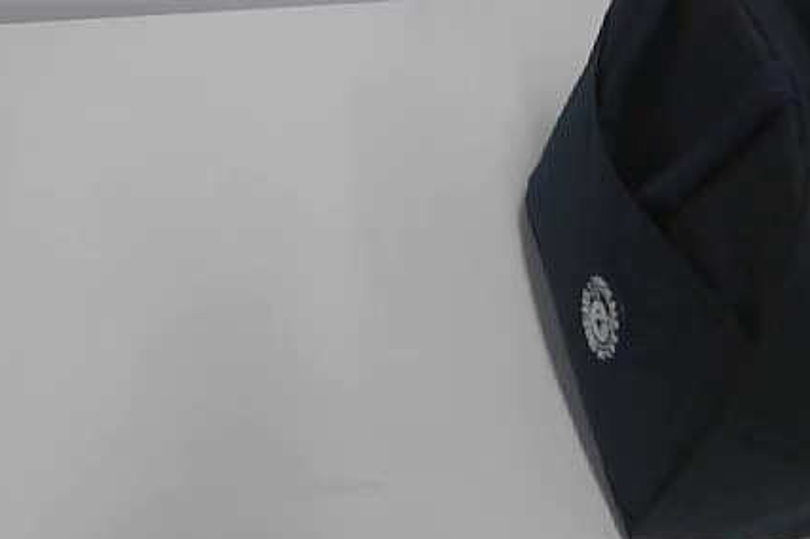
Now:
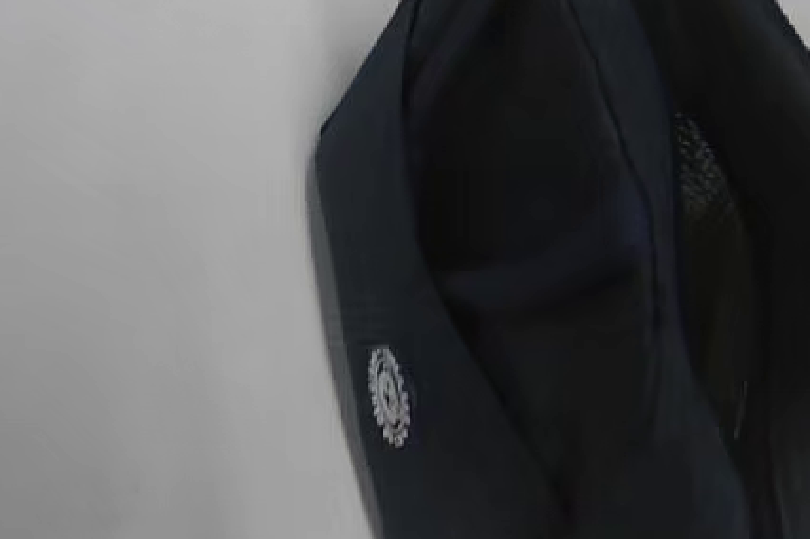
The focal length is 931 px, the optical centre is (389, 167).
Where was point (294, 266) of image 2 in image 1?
[510, 278]
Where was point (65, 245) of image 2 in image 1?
[324, 259]
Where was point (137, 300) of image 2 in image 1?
[381, 297]
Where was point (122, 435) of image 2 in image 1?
[371, 390]
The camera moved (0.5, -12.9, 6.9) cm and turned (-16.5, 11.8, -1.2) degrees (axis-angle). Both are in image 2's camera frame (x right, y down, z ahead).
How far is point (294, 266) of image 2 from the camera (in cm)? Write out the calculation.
Match in image 1: (510, 278)
Lens distortion: small
With the camera's turn undone = (510, 278) rotated by (16.5, -11.8, 1.2) degrees = (317, 8)
Disparity in y = 8 − 266 = -258 px
Pixels from centre = 8 − 167 = -159 px
Depth = (focal length × move down − pixels from centre × move ahead) ÷ disparity = (931 × (-12.9) − (-159) × 6.9) ÷ (-258) = (-12009.9 − (-1097.1)) ÷ (-258) = -10912.8 ÷ (-258) = 42.3 cm
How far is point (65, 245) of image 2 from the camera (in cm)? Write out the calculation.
Match in image 1: (324, 259)
Lens distortion: small
With the camera's turn undone = (324, 259) rotated by (16.5, -11.8, 1.2) degrees = (123, -18)
Disparity in y = -18 − 245 = -263 px
Pixels from centre = -18 − 167 = -185 px
Depth = (focal length × move down − pixels from centre × move ahead) ÷ disparity = (931 × (-12.9) − (-185) × 6.9) ÷ (-263) = (-12009.9 − (-1276.5)) ÷ (-263) = -10733.4 ÷ (-263) = 40.8 cm
